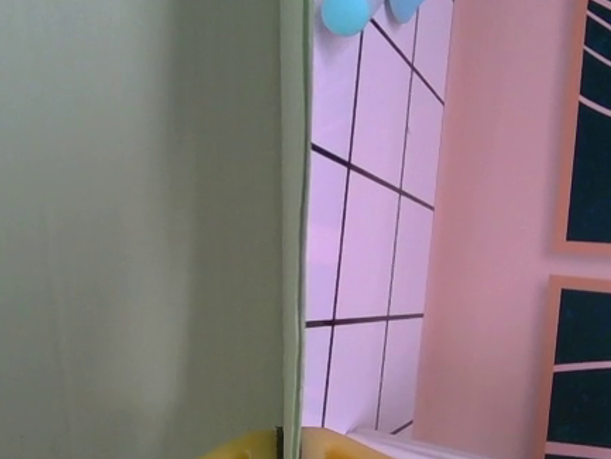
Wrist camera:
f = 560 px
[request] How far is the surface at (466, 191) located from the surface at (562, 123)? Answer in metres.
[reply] 0.103 meters
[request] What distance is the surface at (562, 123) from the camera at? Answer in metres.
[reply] 0.527 meters
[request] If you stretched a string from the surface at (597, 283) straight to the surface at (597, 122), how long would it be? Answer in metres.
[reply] 0.144 meters
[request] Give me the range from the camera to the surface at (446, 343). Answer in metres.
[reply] 0.547 meters
